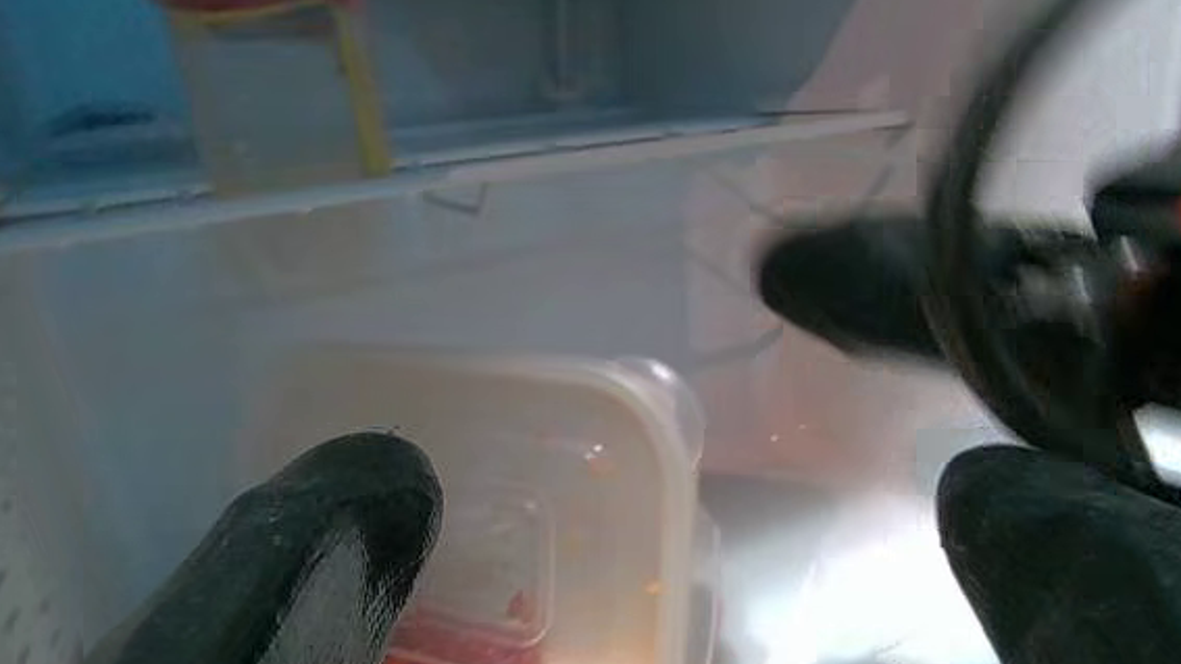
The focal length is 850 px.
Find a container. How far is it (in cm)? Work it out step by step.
Pixel: (267, 19)
Endpoints: (182, 74), (364, 55)
Size in the image = √((364 - 182)² + (74 - 55)²) = 183 px
Real size ≈ 5.0 cm
Depth = focal length × real size / size in the image = 850 × 5.0 / 183 = 23.2 cm
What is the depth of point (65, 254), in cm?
25.5
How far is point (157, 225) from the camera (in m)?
0.226
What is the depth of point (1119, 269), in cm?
12.8
